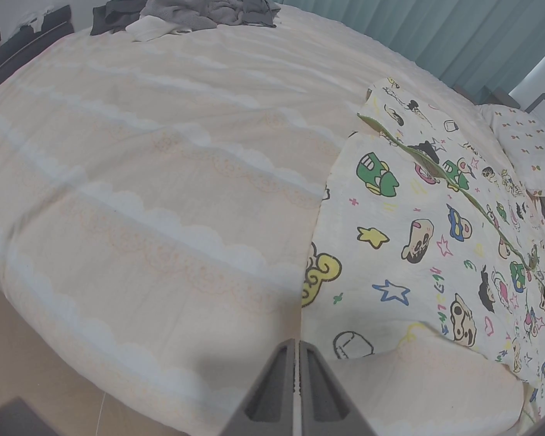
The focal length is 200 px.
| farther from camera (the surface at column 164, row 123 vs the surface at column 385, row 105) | The surface at column 385, row 105. |
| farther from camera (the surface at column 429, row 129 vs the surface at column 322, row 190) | The surface at column 429, row 129. |
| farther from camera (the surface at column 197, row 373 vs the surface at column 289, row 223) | The surface at column 289, row 223. |
